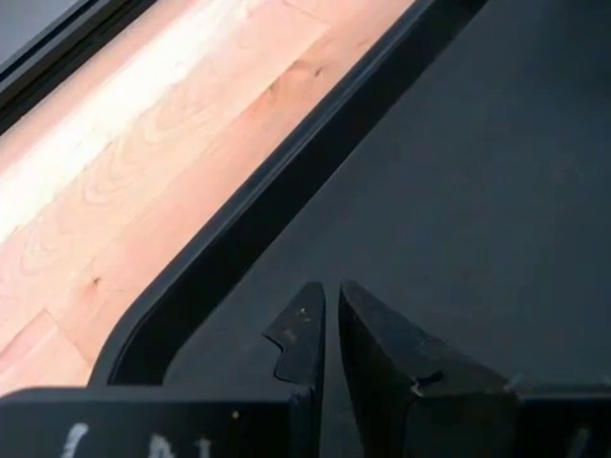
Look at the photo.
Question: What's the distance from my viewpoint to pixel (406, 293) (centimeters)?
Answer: Approximately 17.8 cm

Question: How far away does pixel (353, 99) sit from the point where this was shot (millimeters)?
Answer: Approximately 202 mm

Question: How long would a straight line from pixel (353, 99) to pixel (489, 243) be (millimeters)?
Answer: Approximately 92 mm

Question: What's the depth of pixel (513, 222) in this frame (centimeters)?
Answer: Approximately 18.6 cm

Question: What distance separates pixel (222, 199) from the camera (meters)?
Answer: Approximately 0.206 m

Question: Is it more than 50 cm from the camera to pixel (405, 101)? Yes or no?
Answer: No

